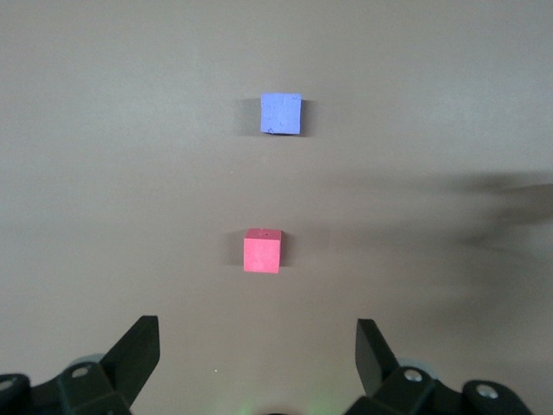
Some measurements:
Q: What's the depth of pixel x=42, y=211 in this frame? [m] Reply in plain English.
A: Seen from the camera, pixel x=42, y=211 lies at a depth of 0.61m.
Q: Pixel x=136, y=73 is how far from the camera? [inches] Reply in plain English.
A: Pixel x=136, y=73 sits 22in from the camera.
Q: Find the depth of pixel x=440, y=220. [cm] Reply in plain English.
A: Relative to the camera, pixel x=440, y=220 sits at a depth of 60cm.
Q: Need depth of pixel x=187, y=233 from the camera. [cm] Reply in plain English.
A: In this image, the depth of pixel x=187, y=233 is roughly 61cm.
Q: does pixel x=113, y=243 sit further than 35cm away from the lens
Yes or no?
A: Yes.
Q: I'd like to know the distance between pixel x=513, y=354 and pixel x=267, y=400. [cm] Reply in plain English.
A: The segment joining pixel x=513, y=354 and pixel x=267, y=400 has a length of 49cm.
